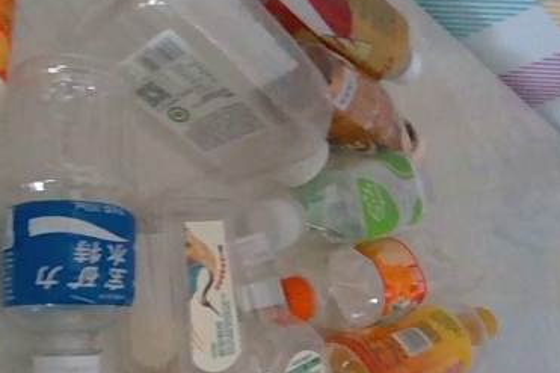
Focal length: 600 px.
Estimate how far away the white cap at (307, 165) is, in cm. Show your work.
Real span ≈ 3.5 cm
Edge pixels: (282, 183), (328, 152)
Apparent span = √((328 − 282)² + (183 − 152)²) = 55 px
Distance = focal length × real span / apparent span = 600 × 3.5 / 55 = 38.2 cm
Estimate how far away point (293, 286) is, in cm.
38.8
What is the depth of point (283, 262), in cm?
40.9
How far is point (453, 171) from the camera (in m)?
0.585
